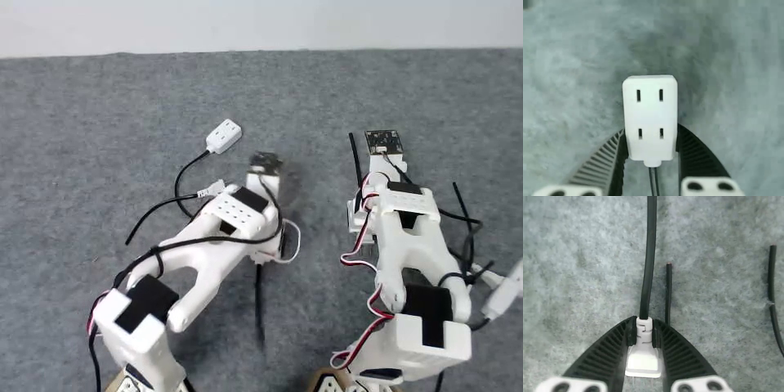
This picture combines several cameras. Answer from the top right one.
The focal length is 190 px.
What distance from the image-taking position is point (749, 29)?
0.285ft

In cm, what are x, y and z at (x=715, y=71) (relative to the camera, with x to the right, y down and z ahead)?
(3.5, -1.3, 9.9)

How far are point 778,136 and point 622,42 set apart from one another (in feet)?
0.354

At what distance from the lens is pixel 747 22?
0.085m

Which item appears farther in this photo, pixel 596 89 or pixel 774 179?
pixel 774 179

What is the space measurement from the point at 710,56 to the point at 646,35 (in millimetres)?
35

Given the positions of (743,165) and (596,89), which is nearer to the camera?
(596,89)

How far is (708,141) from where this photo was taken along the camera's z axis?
116mm

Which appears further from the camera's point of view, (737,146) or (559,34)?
(737,146)

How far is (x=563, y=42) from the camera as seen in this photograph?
92 millimetres

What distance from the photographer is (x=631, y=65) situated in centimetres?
9.5

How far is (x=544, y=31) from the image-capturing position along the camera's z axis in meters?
0.090

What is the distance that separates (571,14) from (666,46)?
46 millimetres

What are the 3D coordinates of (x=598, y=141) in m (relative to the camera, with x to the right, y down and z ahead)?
(-0.032, 0.028, 0.116)

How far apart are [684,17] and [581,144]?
3.69 inches

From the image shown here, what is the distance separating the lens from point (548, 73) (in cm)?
10.0

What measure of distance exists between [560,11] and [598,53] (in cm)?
2.4

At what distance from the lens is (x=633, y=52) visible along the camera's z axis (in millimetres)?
92

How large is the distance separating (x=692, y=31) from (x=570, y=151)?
101 millimetres

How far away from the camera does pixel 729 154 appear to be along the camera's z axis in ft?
0.395

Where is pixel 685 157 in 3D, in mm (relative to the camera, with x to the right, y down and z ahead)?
(17, 28, 87)
